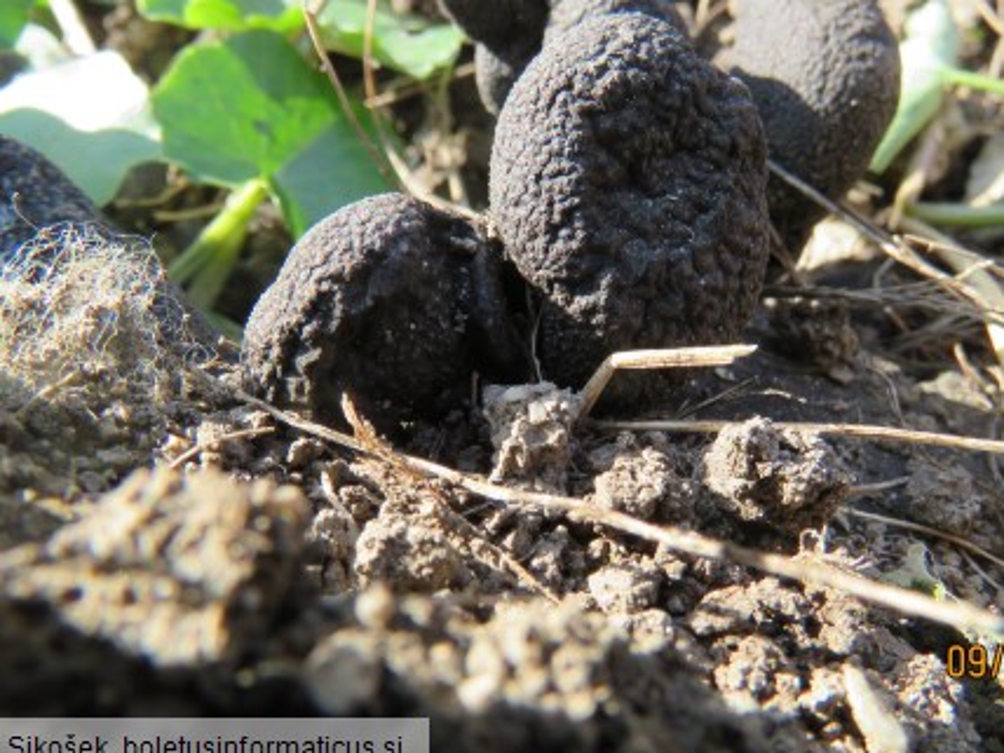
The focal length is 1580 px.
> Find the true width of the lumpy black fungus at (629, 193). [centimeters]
2.1 centimeters.
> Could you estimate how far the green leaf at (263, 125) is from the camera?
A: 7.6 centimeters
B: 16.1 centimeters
B
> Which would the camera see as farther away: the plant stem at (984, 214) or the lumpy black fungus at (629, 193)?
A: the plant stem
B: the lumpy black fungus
A
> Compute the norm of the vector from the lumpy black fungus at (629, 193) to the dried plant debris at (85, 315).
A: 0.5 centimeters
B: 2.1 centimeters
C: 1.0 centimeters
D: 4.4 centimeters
D
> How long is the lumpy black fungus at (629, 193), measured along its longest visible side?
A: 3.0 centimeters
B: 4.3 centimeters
A
